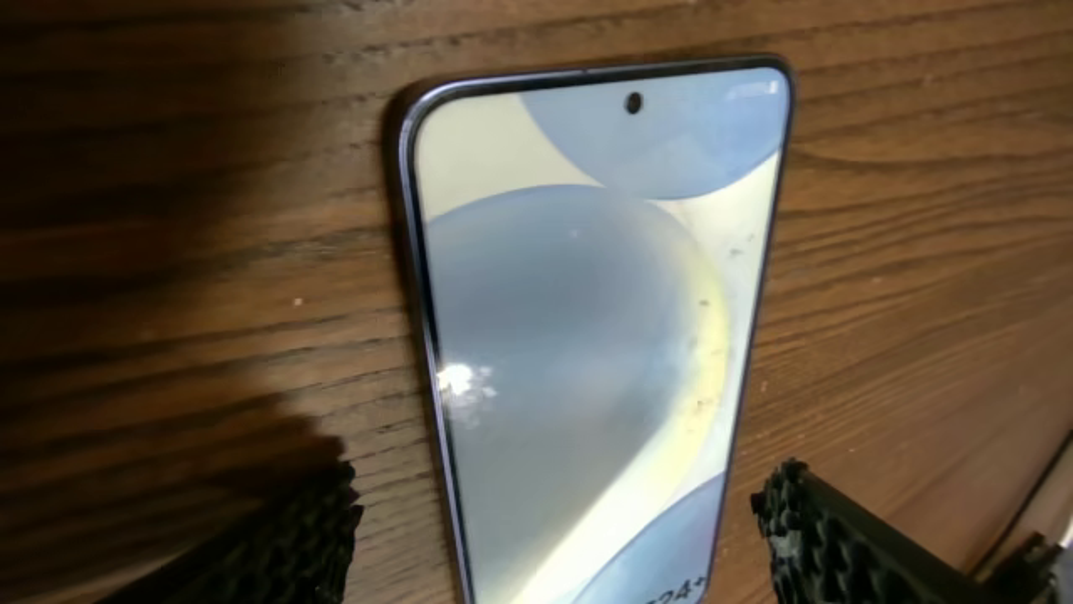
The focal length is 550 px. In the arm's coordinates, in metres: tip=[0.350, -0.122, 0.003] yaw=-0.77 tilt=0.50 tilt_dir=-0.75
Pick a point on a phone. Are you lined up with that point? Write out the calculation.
Phone: pixel (582, 178)
Where the gripper would land: (505, 458)
Gap right in the image ≈ 0.014 m
Gap up in the image ≈ 0.052 m
Image right, in the arm's axes = (cos(yaw), sin(yaw)) = (cos(-0.77), sin(-0.77)) = (0.718, -0.696)
Image up, in the arm's axes = (-sin(yaw), cos(yaw)) = (0.696, 0.718)
Move = gap right · image right + gap up · image up = 0.014 · (0.718, -0.696) + 0.052 · (0.696, 0.718) = (0.046, 0.028) m
New position = tip + move = (0.350, -0.122) + (0.046, 0.028) = (0.396, -0.094) m
Length of the move = √(0.046² + 0.028²) = 0.054 m
Lined up (within 0.02 m)? 0.054 ≥ 0.02, so no
